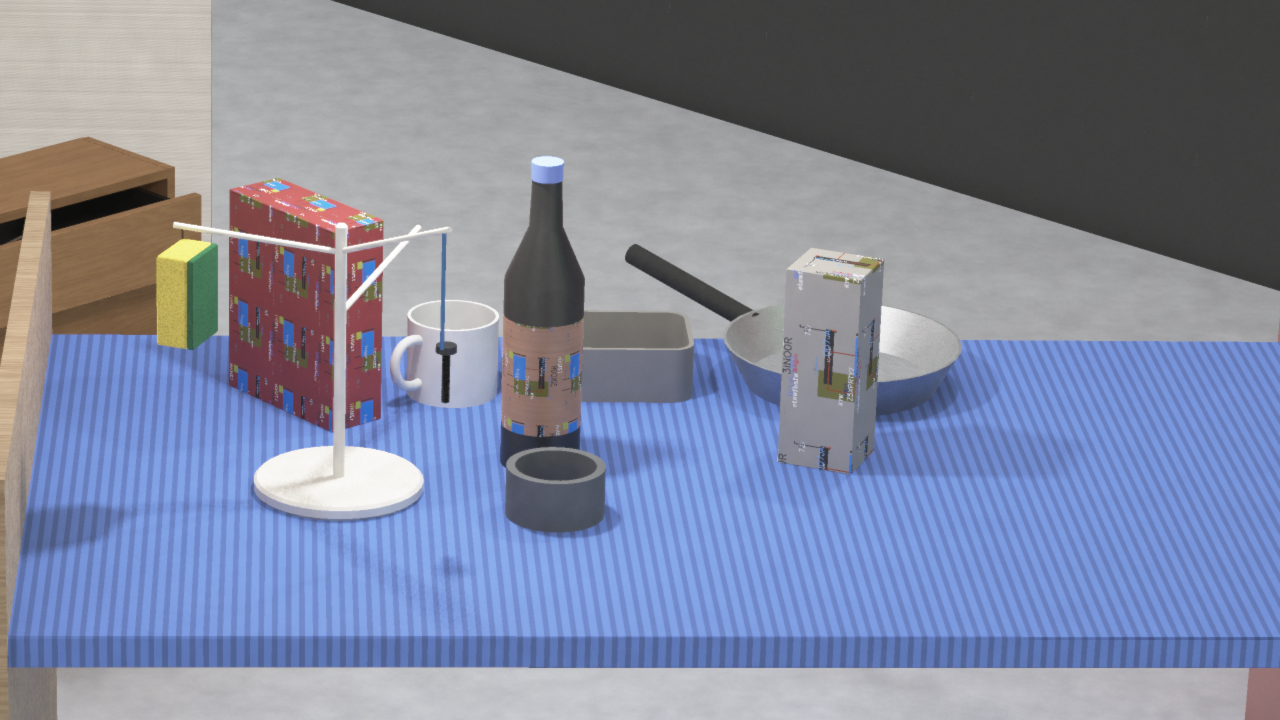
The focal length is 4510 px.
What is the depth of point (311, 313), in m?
4.35
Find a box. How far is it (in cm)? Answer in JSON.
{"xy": [302, 303], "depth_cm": 435.9}
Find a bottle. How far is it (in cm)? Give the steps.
Position in the image: (542, 327)
Opposite edges: (540, 447), (547, 157)
Span in pixels = √((547 - 540)² + (447 - 157)²) = 290 px
Physical span ≈ 28.0 cm
Depth = focal length × physical span / span in pixels = 4510 × 28.0 / 290 = 435.4 cm
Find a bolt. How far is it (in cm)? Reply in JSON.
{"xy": [446, 353], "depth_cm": 405.8}
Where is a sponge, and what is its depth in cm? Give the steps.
Position in the image: (187, 294)
Opposite edges: (187, 239), (187, 348)
Span in pixels = 348 - 239 = 109 px
Physical span ≈ 9.9 cm
Depth = focal length × physical span / span in pixels = 4510 × 9.9 / 109 = 409.6 cm
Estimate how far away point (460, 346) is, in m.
4.42
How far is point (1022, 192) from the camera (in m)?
7.17
